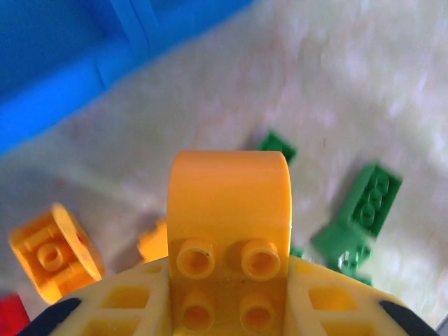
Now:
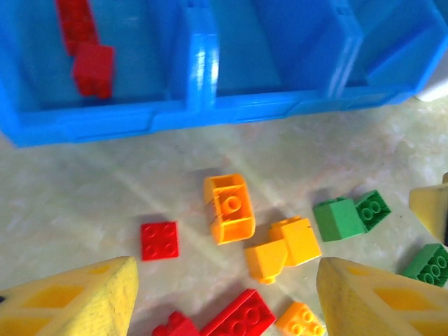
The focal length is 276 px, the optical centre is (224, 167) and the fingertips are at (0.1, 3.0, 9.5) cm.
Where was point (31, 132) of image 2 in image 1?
out of view
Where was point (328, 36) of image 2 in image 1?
out of view
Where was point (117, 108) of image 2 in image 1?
out of view
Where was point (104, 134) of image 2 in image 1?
out of view
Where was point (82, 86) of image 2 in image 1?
out of view
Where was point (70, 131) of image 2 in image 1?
out of view
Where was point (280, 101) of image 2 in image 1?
[70, 75]
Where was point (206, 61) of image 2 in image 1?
out of view
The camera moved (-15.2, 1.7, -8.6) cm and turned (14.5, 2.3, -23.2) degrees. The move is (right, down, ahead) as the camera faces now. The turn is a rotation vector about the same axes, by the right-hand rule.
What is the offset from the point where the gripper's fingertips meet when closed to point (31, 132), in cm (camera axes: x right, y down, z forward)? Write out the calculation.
Same point in image 1: out of view, so can't triangulate
Depth by eye ≈ 20.9 cm
Right of the camera ≈ -14.8 cm
Down from the camera ≈ -2.7 cm
From the fingertips = (right, down, depth) − fingertips = (-14.8, -2.7, 20.9) − (0.1, 3.0, 9.5) = (-14.9, -5.7, 11.4) cm
Between the fingers? no
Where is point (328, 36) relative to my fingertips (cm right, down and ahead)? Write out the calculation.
Same point in image 1: out of view, so can't triangulate
Depth by eye ≈ 27.7 cm
Right of the camera ≈ 10.6 cm
Down from the camera ≈ -13.4 cm
From the fingertips = (right, down, depth) − fingertips = (10.6, -13.4, 27.7) − (0.1, 3.0, 9.5) = (10.5, -16.4, 18.2) cm
Between the fingers? no
